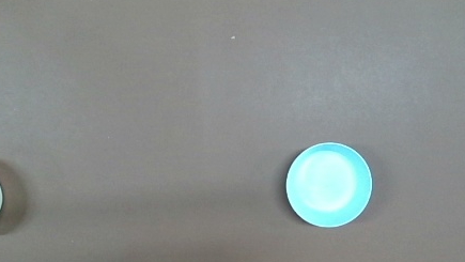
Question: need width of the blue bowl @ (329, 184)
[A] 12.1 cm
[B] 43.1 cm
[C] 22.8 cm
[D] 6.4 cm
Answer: A

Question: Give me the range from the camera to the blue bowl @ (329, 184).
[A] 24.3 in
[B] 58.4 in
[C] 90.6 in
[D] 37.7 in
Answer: A

